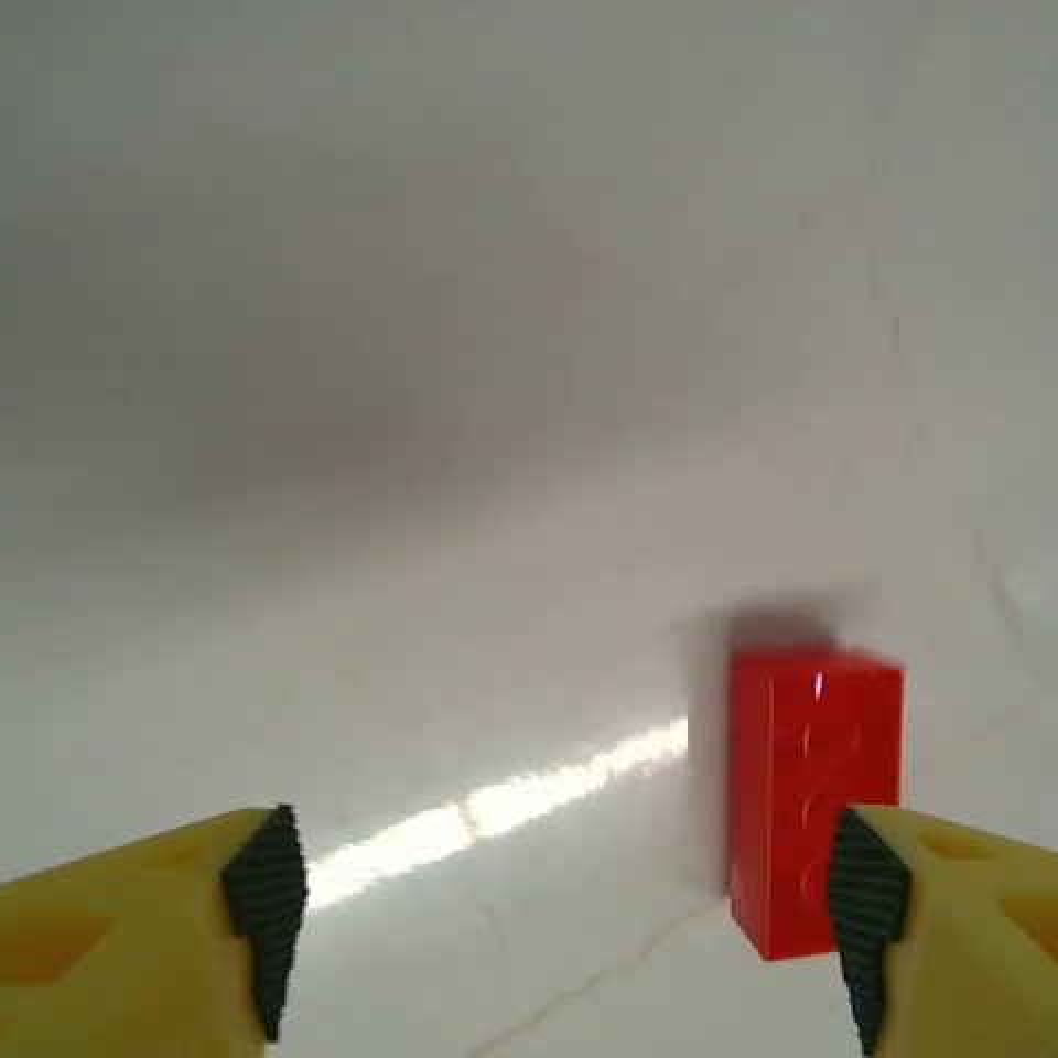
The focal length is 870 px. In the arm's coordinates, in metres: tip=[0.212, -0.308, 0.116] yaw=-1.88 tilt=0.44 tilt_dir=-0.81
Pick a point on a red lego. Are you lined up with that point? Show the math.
Red lego: at (814, 715)
Going straight down, the gripper lands at: (461, 662)
Offset right in the picture ≈ 0.072 m
Offset up in the picture ≈ -0.011 m
Picture right, in the arm's axes = (cos(yaw), sin(yaw)) = (cos(-1.88), sin(-1.88)) = (-0.304, -0.953)
Picture up, in the arm's axes = (-sin(yaw), cos(yaw)) = (0.953, -0.304)
Move = offset right × picture right + offset up × picture up = 0.072 × (-0.304, -0.953) + (-0.011) × (0.953, -0.304) = (-0.032, -0.065) m
Target = tip + move = (0.212, -0.308) + (-0.032, -0.065) = (0.180, -0.373) m
Distance to move = √((-0.032)² + (-0.065)²) = 0.072 m
Lined up (within 0.02 m)? 0.072 ≥ 0.02, so no
